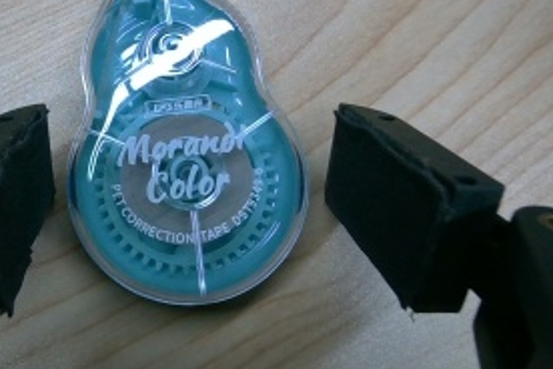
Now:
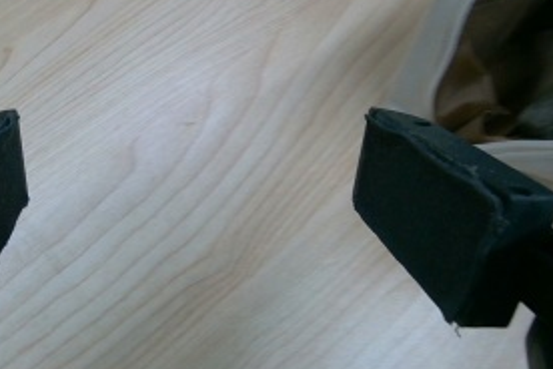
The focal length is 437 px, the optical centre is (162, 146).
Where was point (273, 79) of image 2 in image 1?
out of view
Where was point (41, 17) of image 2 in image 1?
out of view
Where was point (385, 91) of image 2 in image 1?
out of view
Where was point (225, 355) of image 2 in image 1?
out of view
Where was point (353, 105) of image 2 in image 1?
out of view
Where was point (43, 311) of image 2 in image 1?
out of view
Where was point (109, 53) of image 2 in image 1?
out of view
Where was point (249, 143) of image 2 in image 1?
[426, 53]
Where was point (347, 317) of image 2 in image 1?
out of view
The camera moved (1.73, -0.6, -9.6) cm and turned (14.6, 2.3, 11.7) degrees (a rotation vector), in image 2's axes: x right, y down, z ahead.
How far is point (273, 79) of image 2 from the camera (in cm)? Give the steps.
In image 1: out of view, so can't triangulate
Estimated depth ~ 23.2 cm
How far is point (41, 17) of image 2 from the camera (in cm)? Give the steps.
In image 1: out of view, so can't triangulate
Estimated depth ~ 26.1 cm
